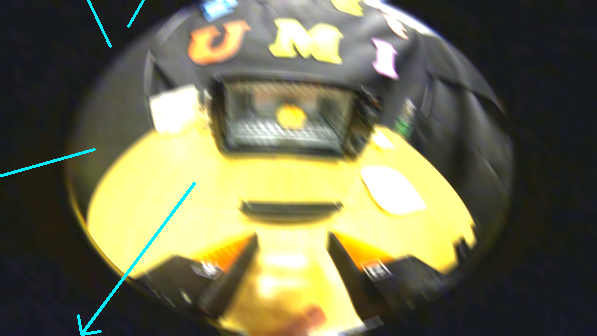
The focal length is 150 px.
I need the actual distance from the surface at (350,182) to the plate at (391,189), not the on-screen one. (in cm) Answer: 9.5
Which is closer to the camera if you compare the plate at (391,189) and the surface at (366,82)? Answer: plate at (391,189)
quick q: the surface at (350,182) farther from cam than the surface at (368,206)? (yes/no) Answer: yes
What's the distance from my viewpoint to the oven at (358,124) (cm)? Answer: 25.2
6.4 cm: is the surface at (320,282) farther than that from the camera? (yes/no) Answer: yes
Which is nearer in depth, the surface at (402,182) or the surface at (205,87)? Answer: surface at (402,182)
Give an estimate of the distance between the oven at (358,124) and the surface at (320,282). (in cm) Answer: 29.1
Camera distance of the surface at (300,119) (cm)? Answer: 31.3
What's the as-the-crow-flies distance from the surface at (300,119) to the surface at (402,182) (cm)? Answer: 28.4
